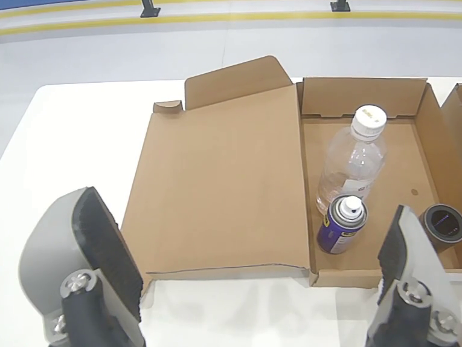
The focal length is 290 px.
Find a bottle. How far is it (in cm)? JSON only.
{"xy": [356, 155], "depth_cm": 30.1}
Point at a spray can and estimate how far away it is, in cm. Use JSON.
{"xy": [345, 217], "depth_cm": 31.2}
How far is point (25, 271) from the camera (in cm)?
8.8
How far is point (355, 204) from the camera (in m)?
0.310
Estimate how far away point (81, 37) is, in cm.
212.1
